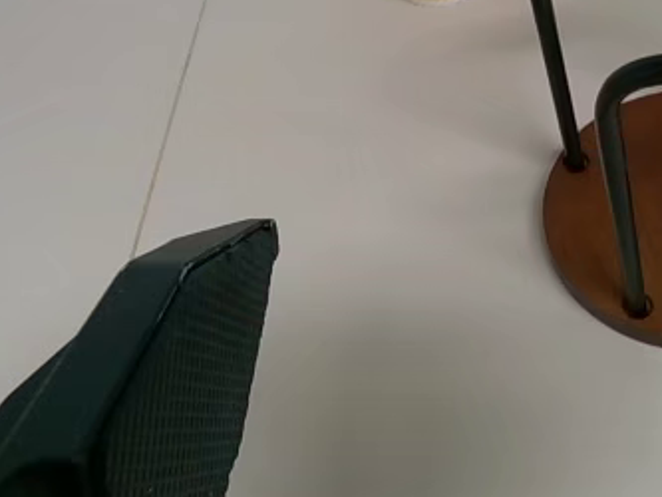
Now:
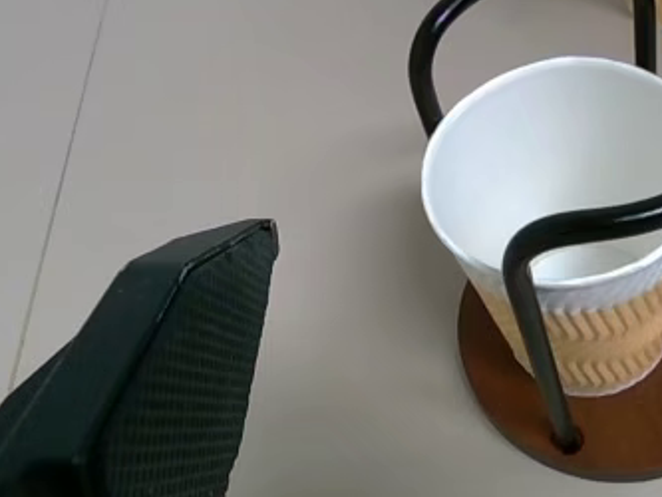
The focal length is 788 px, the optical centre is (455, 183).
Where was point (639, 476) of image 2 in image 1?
out of view
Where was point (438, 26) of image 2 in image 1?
out of view
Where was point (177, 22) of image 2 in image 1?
out of view
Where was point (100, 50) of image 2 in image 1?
out of view
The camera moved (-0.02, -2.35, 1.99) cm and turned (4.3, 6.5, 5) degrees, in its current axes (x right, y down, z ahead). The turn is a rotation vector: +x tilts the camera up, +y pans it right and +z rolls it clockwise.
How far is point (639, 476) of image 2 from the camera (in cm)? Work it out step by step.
Same point in image 1: out of view, so can't triangulate
Depth by eye ≈ 23.7 cm
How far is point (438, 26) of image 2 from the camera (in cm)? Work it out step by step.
Same point in image 1: out of view, so can't triangulate
Depth by eye ≈ 20.0 cm
